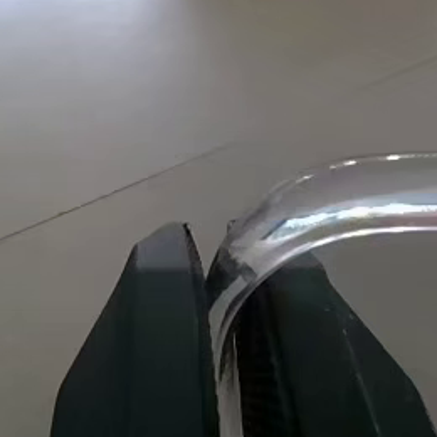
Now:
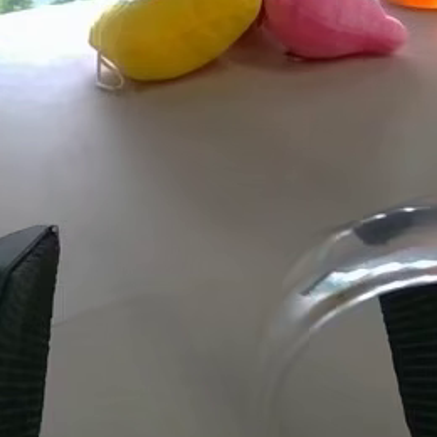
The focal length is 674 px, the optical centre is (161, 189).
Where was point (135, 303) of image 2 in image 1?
[242, 149]
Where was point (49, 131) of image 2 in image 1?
[130, 7]
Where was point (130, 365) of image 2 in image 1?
[249, 198]
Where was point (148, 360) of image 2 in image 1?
[264, 193]
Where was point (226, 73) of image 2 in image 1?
out of view
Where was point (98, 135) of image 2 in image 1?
[177, 6]
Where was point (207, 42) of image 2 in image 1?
out of view
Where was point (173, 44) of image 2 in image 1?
out of view
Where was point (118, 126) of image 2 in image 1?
out of view
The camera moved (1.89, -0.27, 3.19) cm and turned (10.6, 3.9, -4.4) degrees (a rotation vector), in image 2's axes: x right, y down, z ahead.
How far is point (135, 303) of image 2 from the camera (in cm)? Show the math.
In image 1: (242, 149)
Lens distortion: small
With the camera's turn undone = (242, 149) rotated by (-10.6, -3.9, 4.4) degrees = (194, 279)
Parallax in x = 194 - 135 = 59 px
Pixels from centre = 194 - 161 = 33 px
Depth = (focal length × move right - pixels from centre × move ahead) / parallax = (674 × 1.89 - 33 × 3.19) / 59 = (1273.86 - 105.27) / 59 = 1168.59 / 59 = 19.8 cm
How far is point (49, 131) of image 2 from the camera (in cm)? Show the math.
In image 1: (130, 7)
Lens distortion: small
With the camera's turn undone = (130, 7) rotated by (-10.6, -3.9, 4.4) degrees = (94, 132)
Parallax in x = 94 - 49 = 45 px
Pixels from centre = 94 - 161 = -67 px
Depth = (focal length × move right - pixels from centre × move ahead) / parallax = (674 × 1.89 - (-67) × 3.19) / 45 = (1273.86 - (-213.73)) / 45 = 1487.59 / 45 = 33.1 cm
